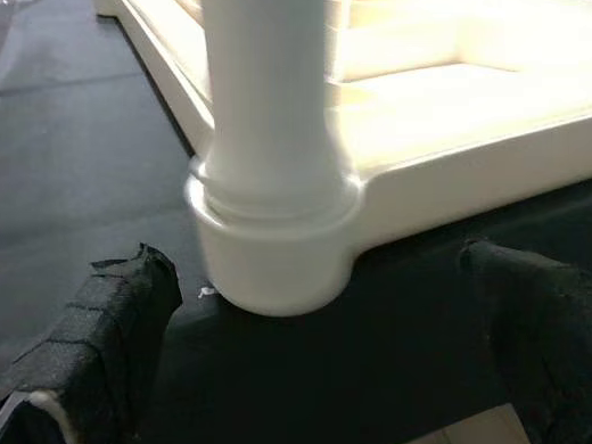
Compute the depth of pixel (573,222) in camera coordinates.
169 millimetres
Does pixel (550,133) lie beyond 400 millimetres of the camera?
nope
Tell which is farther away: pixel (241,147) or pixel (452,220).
pixel (452,220)
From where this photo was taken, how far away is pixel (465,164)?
143 millimetres
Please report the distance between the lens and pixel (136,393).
78 millimetres
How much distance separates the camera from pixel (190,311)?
140 millimetres
